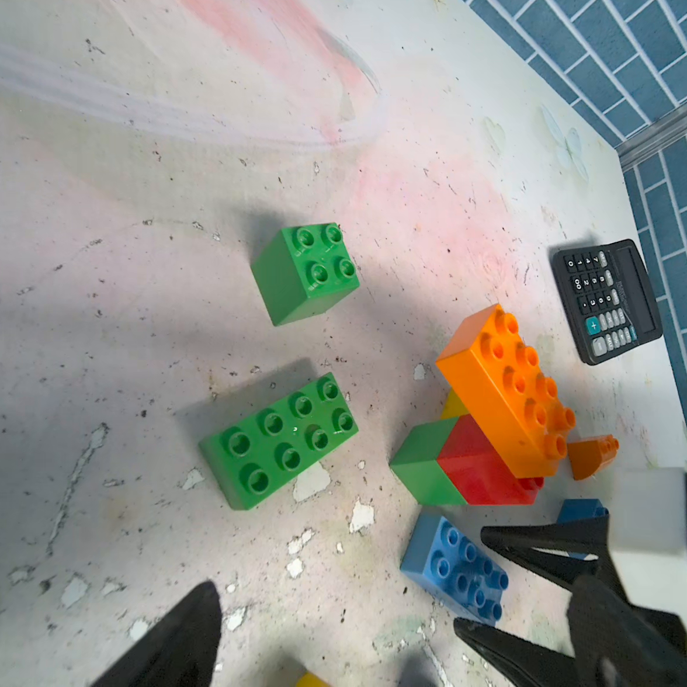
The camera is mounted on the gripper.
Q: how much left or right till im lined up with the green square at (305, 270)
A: Close to 1.6 inches left.
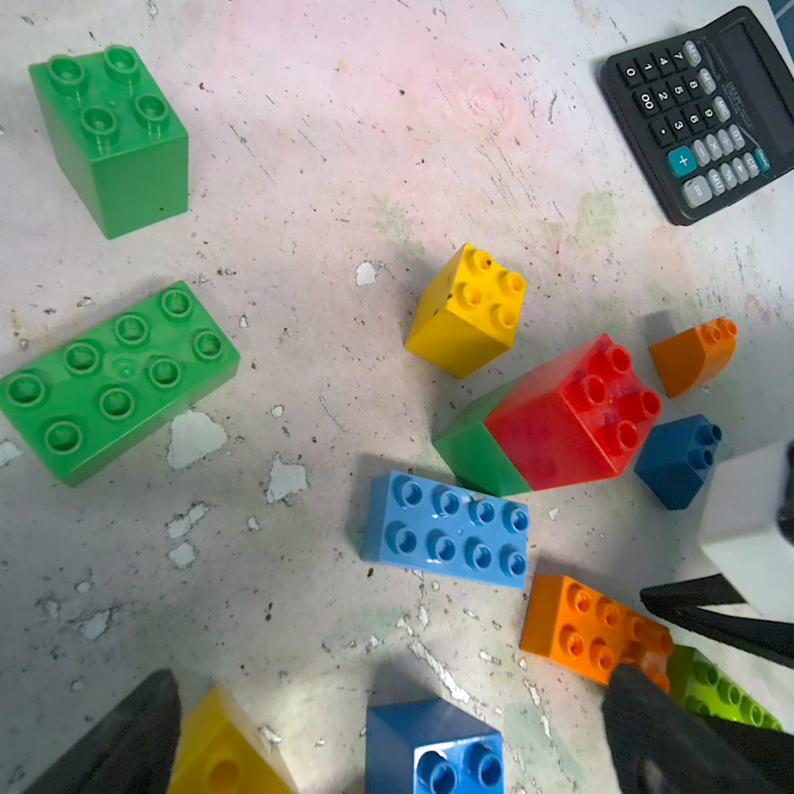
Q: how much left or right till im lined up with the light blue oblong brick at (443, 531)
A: Close to 0.8 inches right.
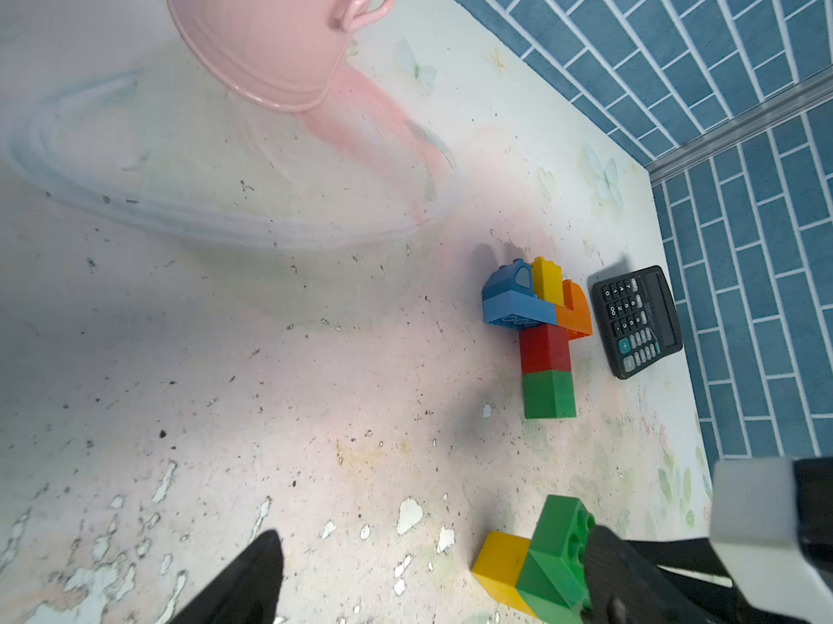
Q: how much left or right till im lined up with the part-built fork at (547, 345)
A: Close to 3.9 inches right.
